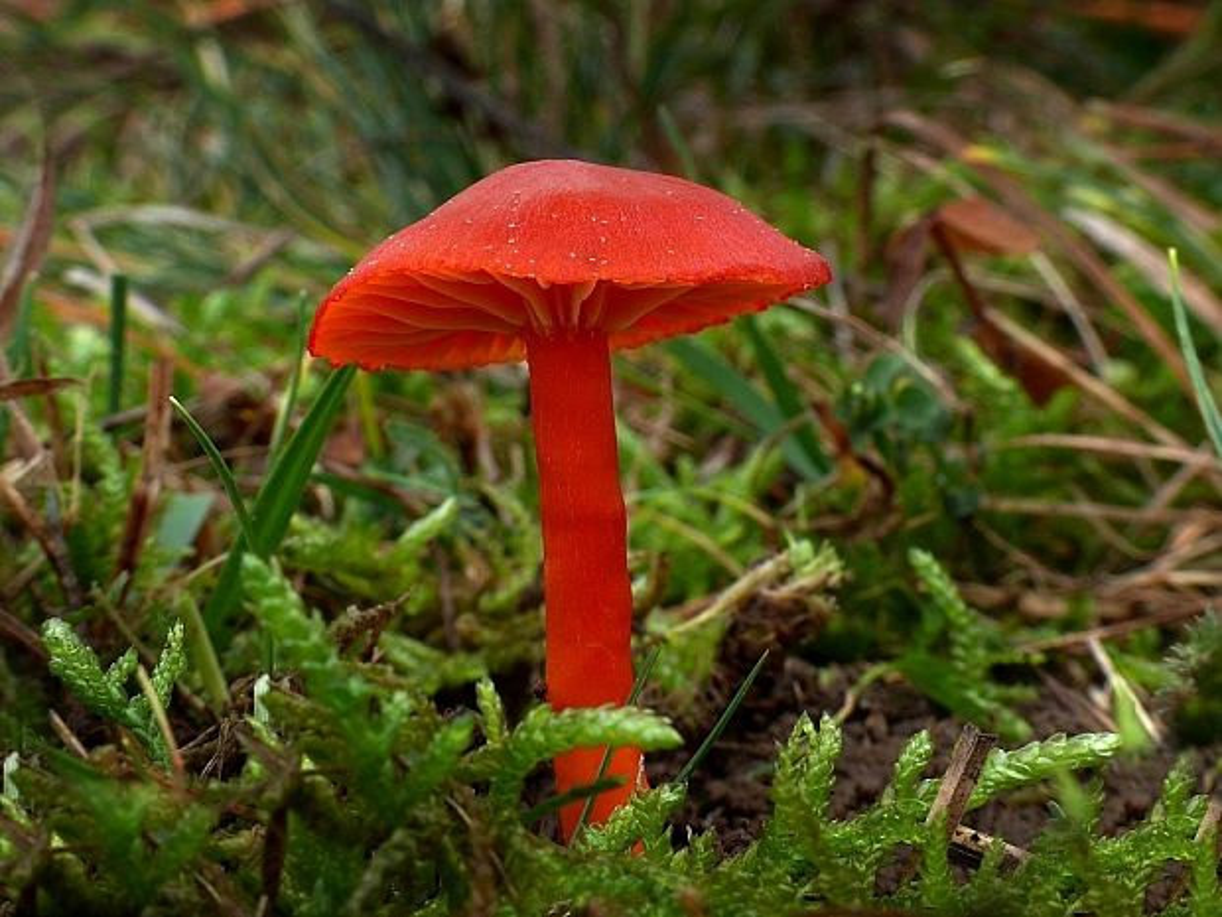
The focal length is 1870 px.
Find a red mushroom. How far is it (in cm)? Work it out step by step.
Pixel: (564, 326)
Opposite edges: (558, 166), (570, 835)
Apparent size = sqrt((570 - 558)^2 + (835 - 166)^2) = 669 px
Real size: about 5.7 cm
Depth = focal length * real size / apparent size = 1870 * 5.7 / 669 = 15.9 cm
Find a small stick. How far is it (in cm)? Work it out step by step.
Pixel: (956, 785)
Opposite edges: (901, 882), (982, 732)
Apparent size = sqrt((982 - 901)^2 + (882 - 732)^2) = 170 px
Real size: about 1.4 cm
Depth = focal length * real size / apparent size = 1870 * 1.4 / 170 = 15.4 cm
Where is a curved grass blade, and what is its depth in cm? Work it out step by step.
Pixel: (276, 499)
Opposite edges: (209, 632), (347, 367)
Apparent size = sqrt((347 - 209)^2 + (632 - 367)^2) = 299 px
Real size: about 2.7 cm
Depth = focal length * real size / apparent size = 1870 * 2.7 / 299 = 16.9 cm
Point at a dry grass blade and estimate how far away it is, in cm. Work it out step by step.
Pixel: (1112, 448)
Opposite edges: (998, 444), (1217, 458)
Apparent size = sqrt((1217 - 998)^2 + (458 - 444)^2) = 219 px
Real size: about 2.5 cm
Depth = focal length * real size / apparent size = 1870 * 2.5 / 219 = 21.3 cm
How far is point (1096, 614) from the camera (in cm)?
20.4
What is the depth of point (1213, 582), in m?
0.204
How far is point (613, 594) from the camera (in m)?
0.160
